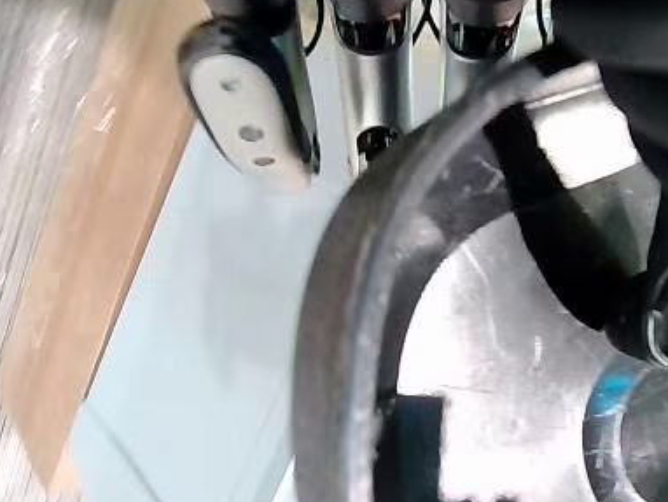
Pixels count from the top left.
Tell me whether the spot at 77,161 is closer to the camera than the spot at 494,488.
(a) Yes
(b) No
b
Would the spot at 368,55 be more than 8 cm from the camera in this shot?
(a) No
(b) Yes
b
Depth estimate for the spot at 0,376, please.
(a) 414.8 cm
(b) 221.2 cm
(c) 118.0 cm
(d) 63.0 cm
d
Report the depth value at the spot at 282,376.
(a) 27.3 cm
(b) 43.9 cm
a
Can you tell how far the spot at 233,198 is from the camera?
(a) 67.7 cm
(b) 34.6 cm
b
So how far away from us is the spot at 167,338 in this picture?
(a) 64.2 cm
(b) 37.1 cm
b
